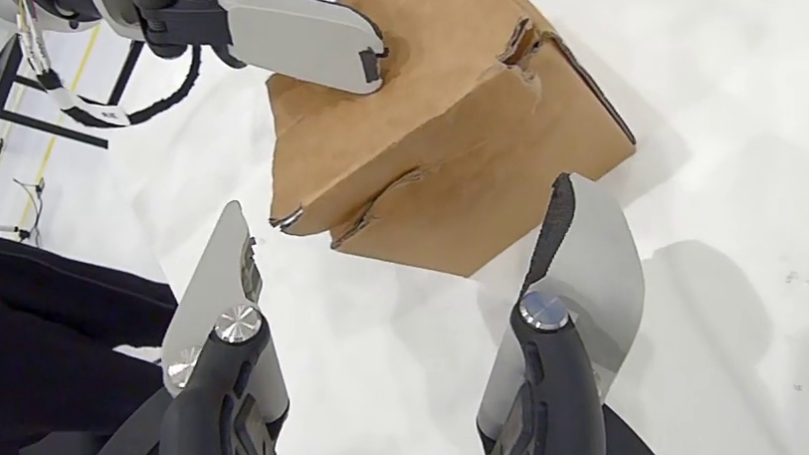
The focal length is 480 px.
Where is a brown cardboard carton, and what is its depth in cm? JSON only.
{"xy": [448, 137], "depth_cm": 12.5}
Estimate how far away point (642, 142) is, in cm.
16.4
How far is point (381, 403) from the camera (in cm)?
21.5
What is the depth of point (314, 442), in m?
0.237
